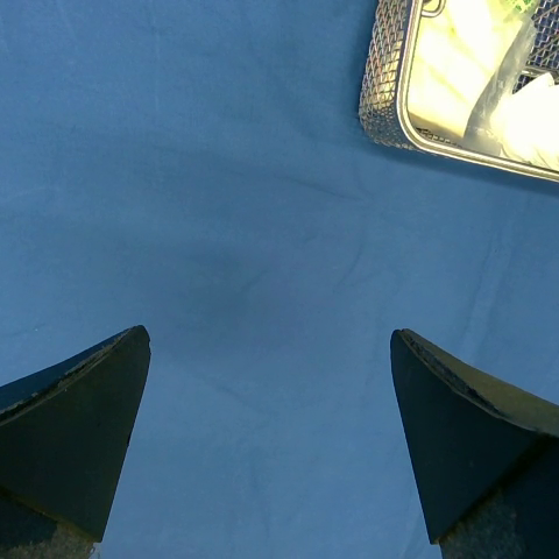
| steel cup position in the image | Steel cup not found |
